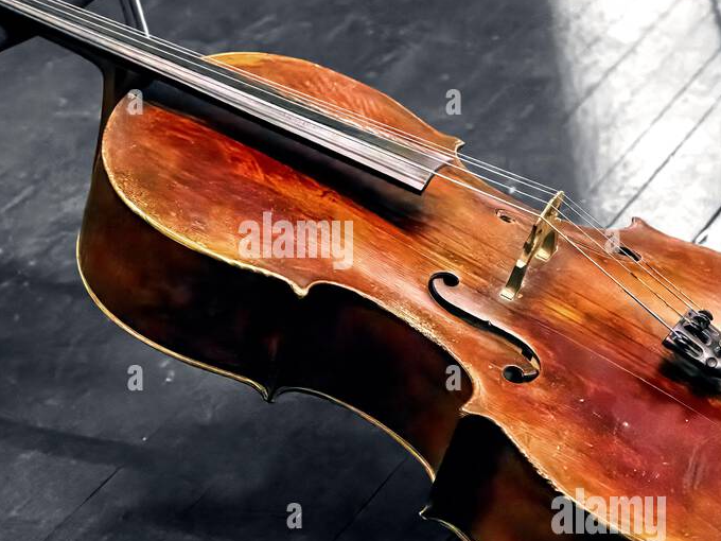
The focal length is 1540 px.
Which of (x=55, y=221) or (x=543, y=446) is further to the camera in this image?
(x=55, y=221)

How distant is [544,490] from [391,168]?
38 cm

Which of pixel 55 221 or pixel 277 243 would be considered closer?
pixel 277 243

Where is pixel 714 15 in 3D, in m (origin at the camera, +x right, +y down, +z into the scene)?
(0.63, -0.46, 2.80)

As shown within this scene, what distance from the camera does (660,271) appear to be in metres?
1.60

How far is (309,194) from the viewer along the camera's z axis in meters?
1.56

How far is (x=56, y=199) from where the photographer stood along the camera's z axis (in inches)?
92.6

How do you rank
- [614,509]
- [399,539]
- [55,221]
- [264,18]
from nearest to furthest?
[614,509], [399,539], [55,221], [264,18]

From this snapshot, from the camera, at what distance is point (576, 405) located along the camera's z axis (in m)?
1.44

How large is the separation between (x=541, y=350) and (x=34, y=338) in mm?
865

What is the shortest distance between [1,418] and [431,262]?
2.29 ft

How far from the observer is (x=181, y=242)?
147 cm

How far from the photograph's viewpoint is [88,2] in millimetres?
1768

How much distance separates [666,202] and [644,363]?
0.88 meters

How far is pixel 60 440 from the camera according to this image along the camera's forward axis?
6.26 ft

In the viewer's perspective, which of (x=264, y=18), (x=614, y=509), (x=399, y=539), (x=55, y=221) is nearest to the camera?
(x=614, y=509)

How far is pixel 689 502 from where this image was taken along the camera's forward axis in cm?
141

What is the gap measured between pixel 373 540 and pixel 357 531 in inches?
0.9

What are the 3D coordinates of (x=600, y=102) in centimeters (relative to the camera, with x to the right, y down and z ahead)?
(40, -28, 257)

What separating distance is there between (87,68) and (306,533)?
120 cm

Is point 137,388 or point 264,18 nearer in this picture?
point 137,388

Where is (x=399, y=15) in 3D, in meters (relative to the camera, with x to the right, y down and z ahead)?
(0.07, -0.46, 2.82)

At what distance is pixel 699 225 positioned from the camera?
2276mm
